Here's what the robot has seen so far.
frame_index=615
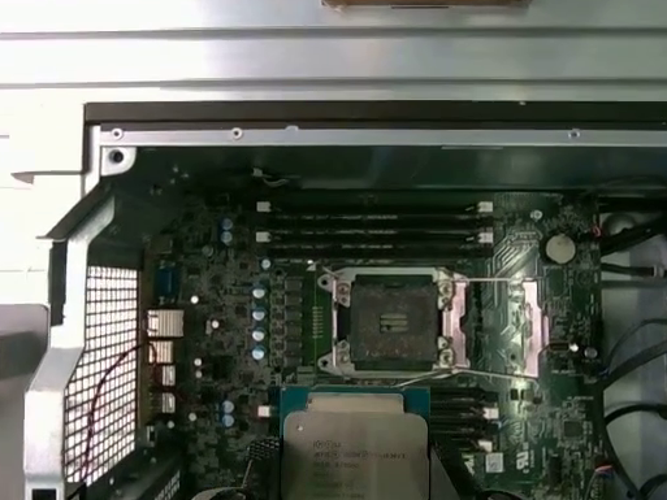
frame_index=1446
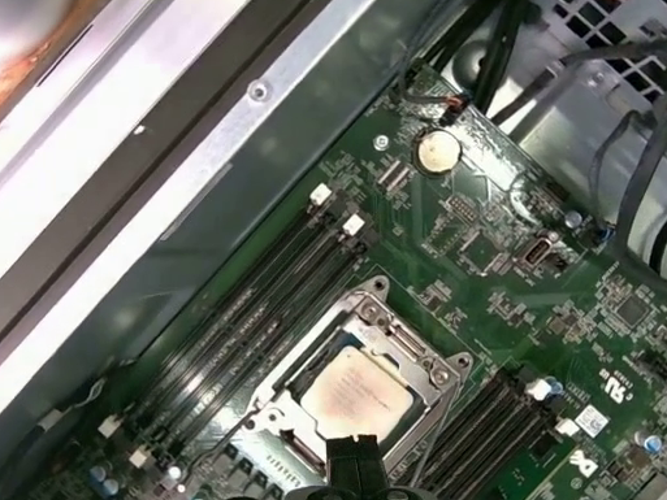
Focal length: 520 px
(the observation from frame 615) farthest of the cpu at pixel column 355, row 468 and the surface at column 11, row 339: surface at column 11, row 339
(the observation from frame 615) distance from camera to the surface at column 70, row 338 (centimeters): 22.0
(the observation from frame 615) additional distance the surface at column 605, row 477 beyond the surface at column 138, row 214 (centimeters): 8.3
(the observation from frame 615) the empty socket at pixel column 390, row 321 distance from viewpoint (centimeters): 35.2
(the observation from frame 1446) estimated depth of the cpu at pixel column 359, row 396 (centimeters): 24.4
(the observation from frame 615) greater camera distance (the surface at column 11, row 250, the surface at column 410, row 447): surface at column 11, row 250
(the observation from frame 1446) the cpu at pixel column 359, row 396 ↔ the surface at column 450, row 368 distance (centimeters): 4.6
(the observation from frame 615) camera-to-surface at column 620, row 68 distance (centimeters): 38.9
